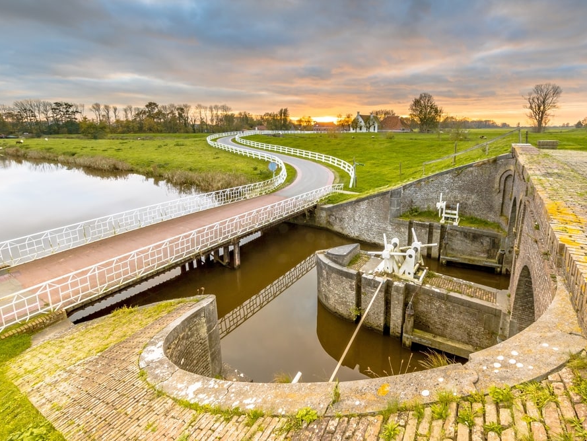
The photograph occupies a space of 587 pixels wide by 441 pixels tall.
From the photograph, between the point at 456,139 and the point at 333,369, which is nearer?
the point at 333,369

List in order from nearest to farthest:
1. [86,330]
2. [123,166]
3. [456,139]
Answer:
[86,330]
[456,139]
[123,166]

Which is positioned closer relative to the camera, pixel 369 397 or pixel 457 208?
pixel 369 397

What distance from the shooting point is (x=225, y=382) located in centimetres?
550

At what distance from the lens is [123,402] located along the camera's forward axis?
5.45 m

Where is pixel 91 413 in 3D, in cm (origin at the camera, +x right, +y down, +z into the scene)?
(-329, 314, 532)

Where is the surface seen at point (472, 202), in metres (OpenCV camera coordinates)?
(10.10, -1.01, 18.17)

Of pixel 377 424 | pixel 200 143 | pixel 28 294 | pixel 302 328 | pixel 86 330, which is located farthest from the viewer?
pixel 200 143

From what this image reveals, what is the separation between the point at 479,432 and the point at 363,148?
49.2 metres

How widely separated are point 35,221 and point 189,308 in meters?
19.4

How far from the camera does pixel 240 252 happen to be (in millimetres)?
18499

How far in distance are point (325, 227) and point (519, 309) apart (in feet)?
46.3

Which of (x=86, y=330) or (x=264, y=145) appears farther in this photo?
(x=264, y=145)

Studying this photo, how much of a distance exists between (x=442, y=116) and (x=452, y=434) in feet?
244

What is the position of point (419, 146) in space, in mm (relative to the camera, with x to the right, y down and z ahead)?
(18173, -10656, 46451)

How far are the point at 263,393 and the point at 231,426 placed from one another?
24.6 inches

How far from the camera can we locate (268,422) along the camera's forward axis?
14.3 feet

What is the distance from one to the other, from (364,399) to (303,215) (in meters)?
18.9

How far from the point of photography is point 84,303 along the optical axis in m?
10.0

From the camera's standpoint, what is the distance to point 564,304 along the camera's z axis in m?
4.25

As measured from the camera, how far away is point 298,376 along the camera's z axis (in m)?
6.38

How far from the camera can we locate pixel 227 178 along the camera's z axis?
3120 centimetres

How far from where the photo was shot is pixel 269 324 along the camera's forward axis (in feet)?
41.3
